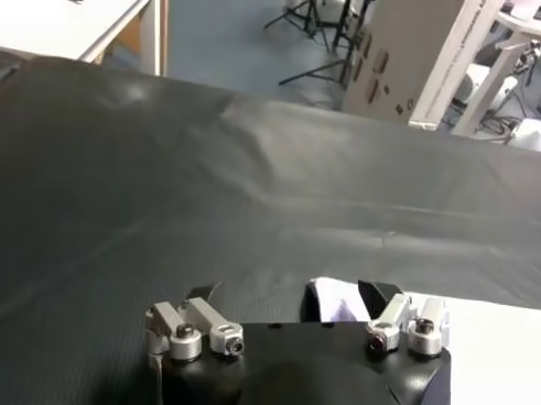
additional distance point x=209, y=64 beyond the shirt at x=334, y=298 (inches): 81.0
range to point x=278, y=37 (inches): 112.8
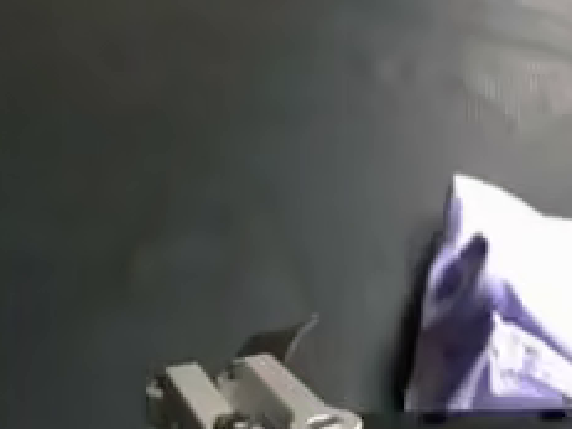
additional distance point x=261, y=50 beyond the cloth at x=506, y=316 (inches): 4.0
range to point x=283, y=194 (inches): 11.3
